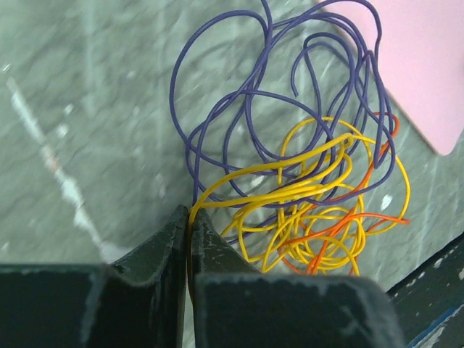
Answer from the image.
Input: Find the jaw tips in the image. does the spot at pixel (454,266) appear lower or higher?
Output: Lower
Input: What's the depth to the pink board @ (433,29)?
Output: 19.3 centimeters
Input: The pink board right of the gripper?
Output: Yes
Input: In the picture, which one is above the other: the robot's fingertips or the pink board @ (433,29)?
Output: The pink board @ (433,29)
